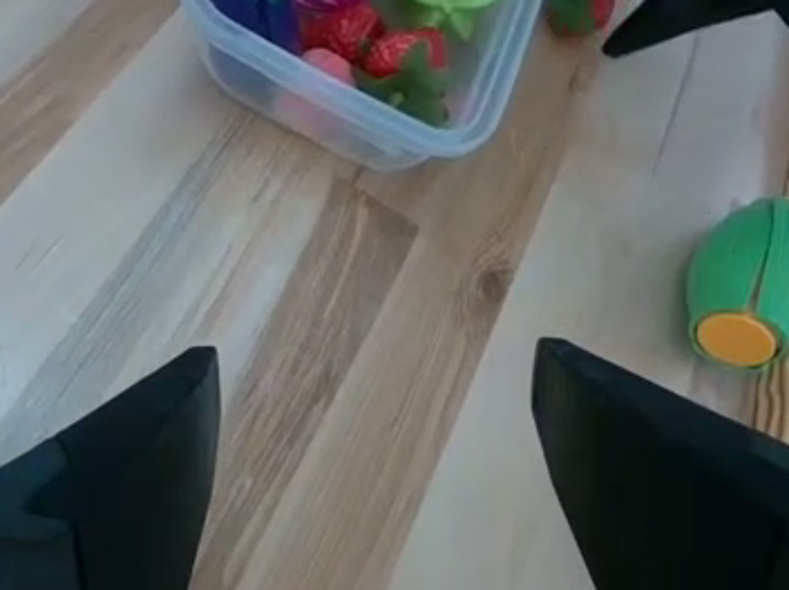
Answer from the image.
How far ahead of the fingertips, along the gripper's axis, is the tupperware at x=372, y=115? 0.146 m
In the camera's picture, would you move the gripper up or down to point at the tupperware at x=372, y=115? up
